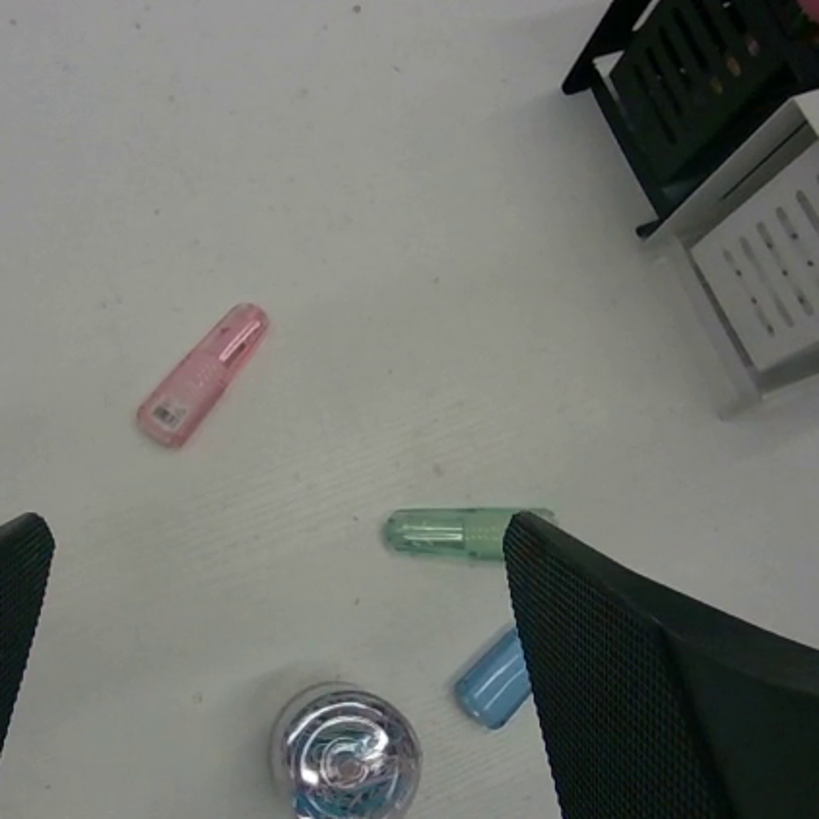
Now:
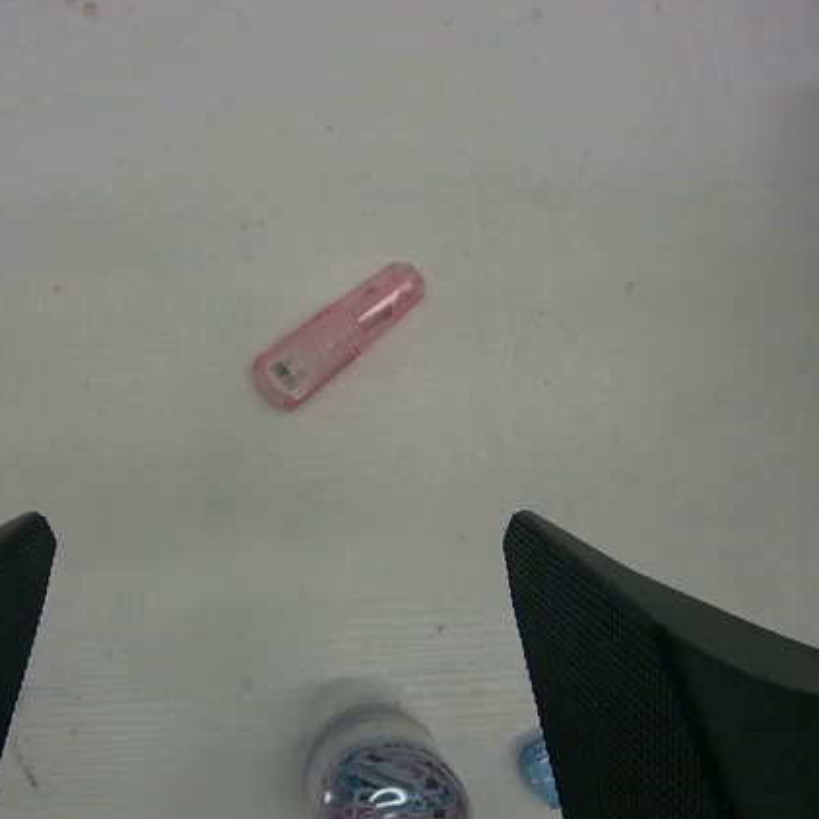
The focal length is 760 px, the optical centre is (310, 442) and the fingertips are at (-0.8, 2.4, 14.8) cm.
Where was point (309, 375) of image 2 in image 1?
[186, 411]
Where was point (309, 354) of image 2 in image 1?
[183, 394]
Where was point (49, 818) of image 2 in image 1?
out of view
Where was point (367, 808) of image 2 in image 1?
[328, 762]
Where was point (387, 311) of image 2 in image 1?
[241, 345]
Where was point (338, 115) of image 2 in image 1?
[162, 200]
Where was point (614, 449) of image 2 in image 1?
[460, 413]
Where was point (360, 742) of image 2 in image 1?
[310, 717]
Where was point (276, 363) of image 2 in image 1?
[156, 408]
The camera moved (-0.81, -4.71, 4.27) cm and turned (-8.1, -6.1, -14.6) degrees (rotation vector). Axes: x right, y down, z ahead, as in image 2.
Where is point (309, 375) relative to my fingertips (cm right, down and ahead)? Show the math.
Same point in image 1: (186, 411)
Lens distortion: small
Without the rotation = (186, 411) rotated by (8.1, 6.1, 14.6) degrees = (291, 284)
Disparity in y = 284 - 375 = -91 px
Pixels from centre = 284 - 442 = -158 px
Depth = (focal length × move down - pixels from centre × move ahead) / disparity = (760 × (-4.71) - (-158) × 4.27) / (-91) = (-3579.6 - (-674.66)) / (-91) = -2904.94 / (-91) = 31.9 cm
Right of the camera = (x - centre x) × depth / focal length = (309 - 310) × 31.9 / 760 = 0.0 cm
Down from the camera = (y - centre y) × depth / focal length = (375 - 442) × 31.9 / 760 = -2.8 cm
Offset = (right, down, depth) - fingertips = (0.0, -2.8, 31.9) - (-0.8, 2.4, 14.8) = (0.8, -5.2, 17.1) cm
Would closing now pinch that exact spot? no
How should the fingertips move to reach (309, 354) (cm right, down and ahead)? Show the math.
Same point in image 1: (183, 394)
Lens distortion: small
Without the rotation = (183, 394) rotated by (8.1, 6.1, 14.6) degrees = (292, 266)
Disparity in y = 266 - 354 = -88 px
Pixels from centre = 266 - 442 = -176 px
Depth = (focal length × move down - pixels from centre × move ahead) / disparity = (760 × (-4.71) - (-176) × 4.27) / (-88) = (-3579.6 - (-751.52)) / (-88) = -2828.08 / (-88) = 32.1 cm
Right of the camera = (x - centre x) × depth / focal length = (309 - 310) × 32.1 / 760 = 0.0 cm
Down from the camera = (y - centre y) × depth / focal length = (354 - 442) × 32.1 / 760 = -3.7 cm
Offset = (right, down, depth) - fingertips = (0.0, -3.7, 32.1) - (-0.8, 2.4, 14.8) = (0.8, -6.1, 17.3) cm
Would closing now pinch that exact spot? no
